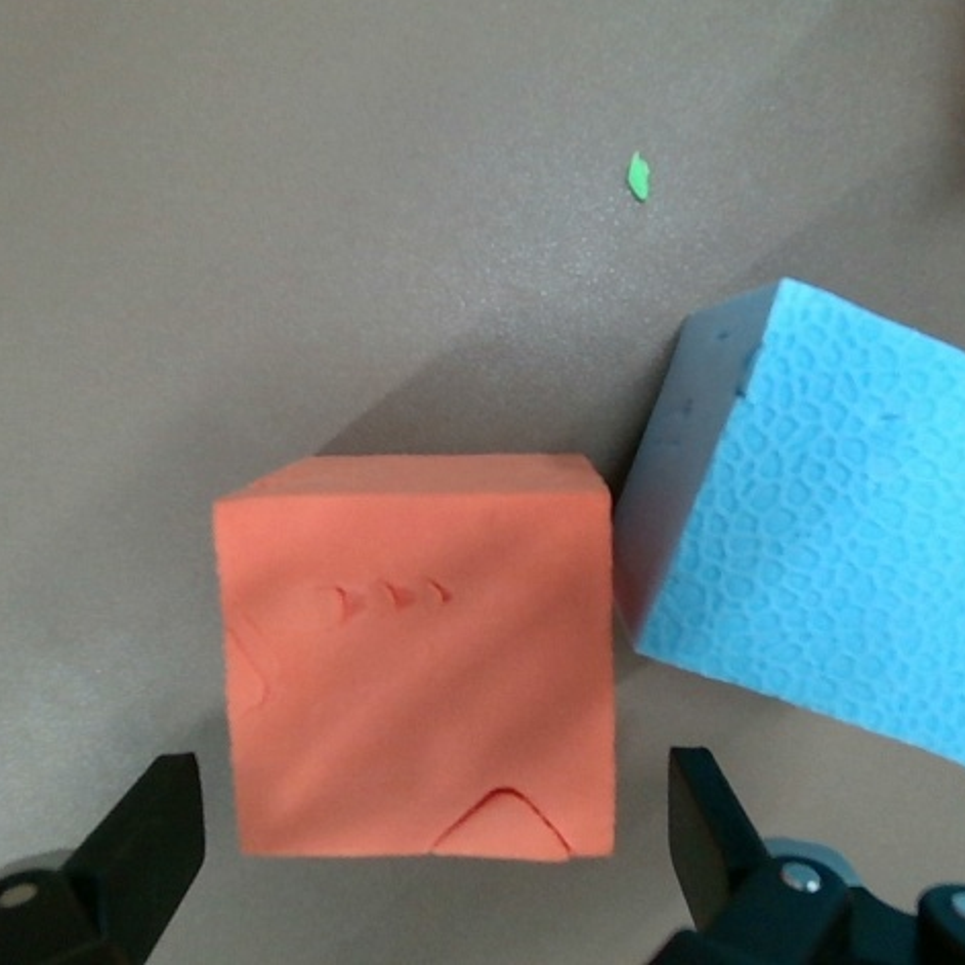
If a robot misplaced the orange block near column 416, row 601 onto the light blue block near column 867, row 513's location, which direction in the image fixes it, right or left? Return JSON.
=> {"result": "left"}
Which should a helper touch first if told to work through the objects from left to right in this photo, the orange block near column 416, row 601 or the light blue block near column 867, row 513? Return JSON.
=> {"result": "the orange block"}
